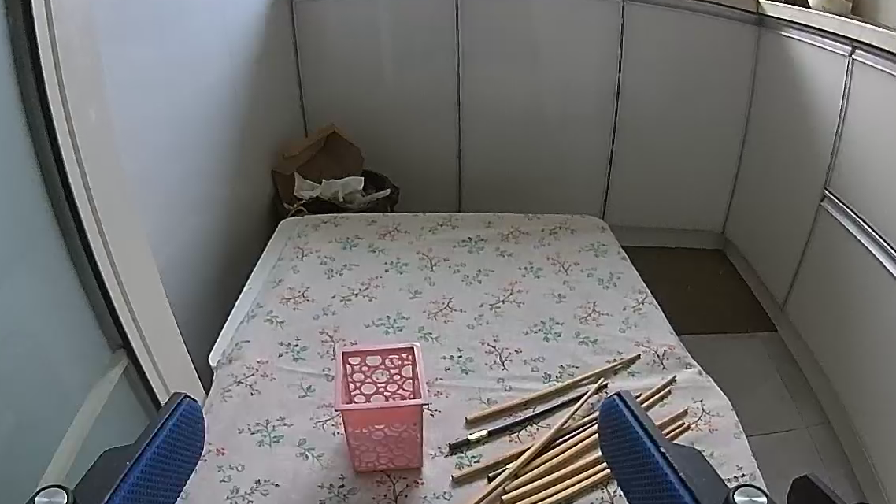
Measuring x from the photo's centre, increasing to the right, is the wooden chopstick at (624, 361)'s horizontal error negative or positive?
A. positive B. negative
A
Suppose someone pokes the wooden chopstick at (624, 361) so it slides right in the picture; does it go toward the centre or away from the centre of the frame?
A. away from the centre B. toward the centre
A
